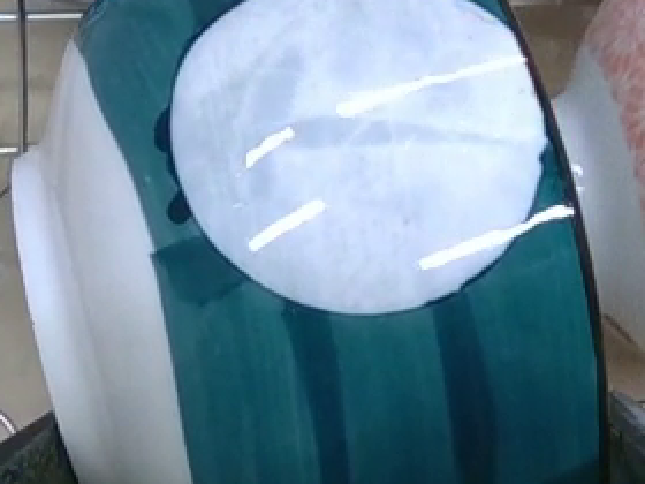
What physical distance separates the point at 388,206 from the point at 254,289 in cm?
1.6

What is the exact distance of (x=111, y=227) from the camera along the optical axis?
107 mm

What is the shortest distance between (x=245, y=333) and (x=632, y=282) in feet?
0.373

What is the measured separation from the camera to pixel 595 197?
195mm

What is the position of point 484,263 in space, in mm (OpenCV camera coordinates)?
(17, 2, 104)

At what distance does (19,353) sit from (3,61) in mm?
98

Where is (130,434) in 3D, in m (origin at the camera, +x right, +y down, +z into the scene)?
(-0.021, 0.021, 0.111)

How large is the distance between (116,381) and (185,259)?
0.055 feet

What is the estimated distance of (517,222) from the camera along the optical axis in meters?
0.104

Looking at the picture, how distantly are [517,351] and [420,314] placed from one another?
1.2 cm

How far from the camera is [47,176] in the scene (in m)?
0.116

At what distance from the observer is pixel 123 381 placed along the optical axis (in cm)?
10.9

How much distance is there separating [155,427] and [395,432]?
0.084 ft

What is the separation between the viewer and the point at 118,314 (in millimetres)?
107

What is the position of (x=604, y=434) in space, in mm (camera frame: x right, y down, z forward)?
(33, 22, 113)

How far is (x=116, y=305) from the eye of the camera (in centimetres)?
10.7

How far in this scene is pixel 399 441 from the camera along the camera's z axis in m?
0.104

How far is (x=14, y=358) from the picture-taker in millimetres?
277
